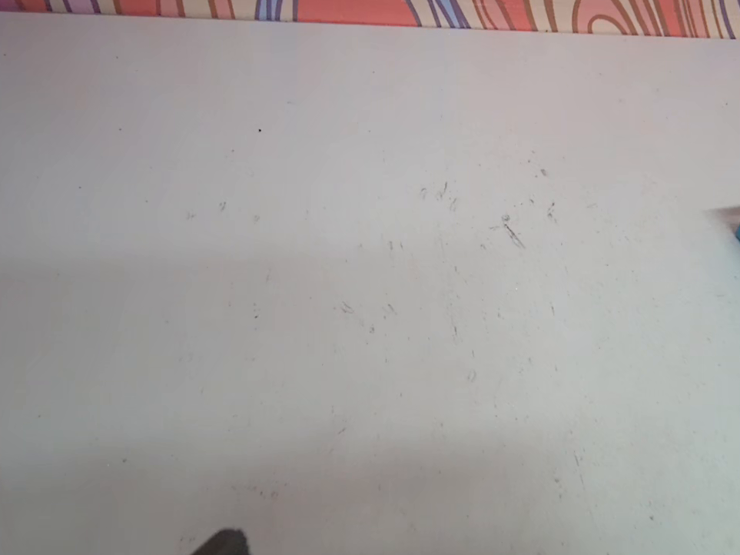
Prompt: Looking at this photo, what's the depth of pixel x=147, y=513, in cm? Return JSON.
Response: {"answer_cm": 17.9}

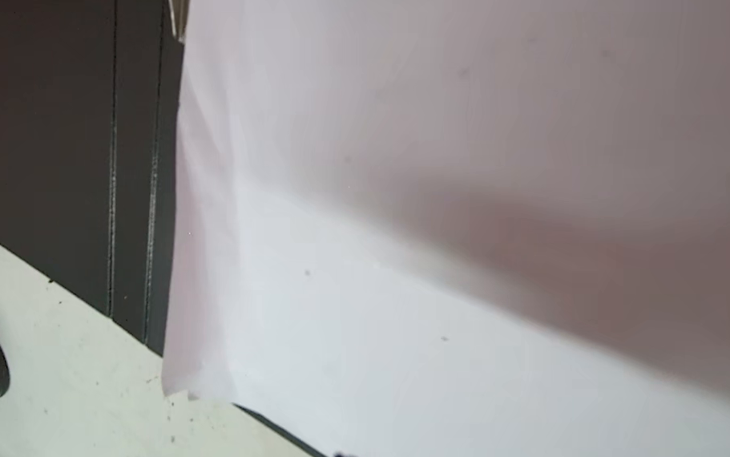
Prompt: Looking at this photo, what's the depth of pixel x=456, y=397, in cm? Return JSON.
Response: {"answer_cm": 14.3}

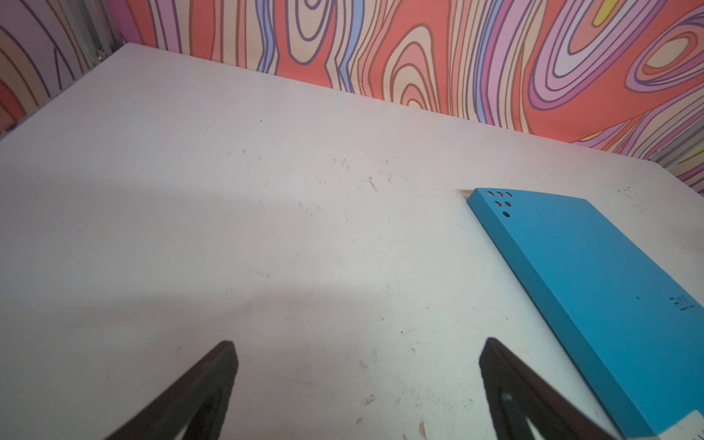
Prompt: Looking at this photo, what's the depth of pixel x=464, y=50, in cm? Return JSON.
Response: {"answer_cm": 42.5}

